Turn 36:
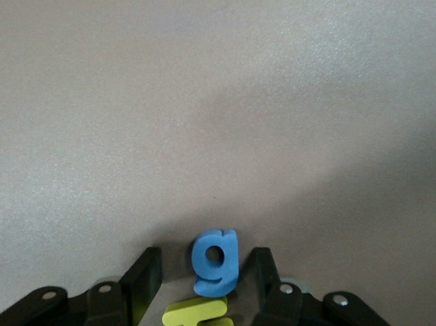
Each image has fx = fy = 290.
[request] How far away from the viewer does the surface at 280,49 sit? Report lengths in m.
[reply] It's 0.146 m away.
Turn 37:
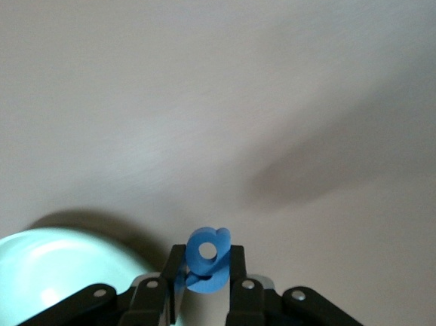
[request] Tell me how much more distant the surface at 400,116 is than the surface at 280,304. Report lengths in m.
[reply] By about 0.076 m.
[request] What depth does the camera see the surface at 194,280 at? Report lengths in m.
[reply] Close to 0.146 m.
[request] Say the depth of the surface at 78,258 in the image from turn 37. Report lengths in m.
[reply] I'd estimate 0.255 m.
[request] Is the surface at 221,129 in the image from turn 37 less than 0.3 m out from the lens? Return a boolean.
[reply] true
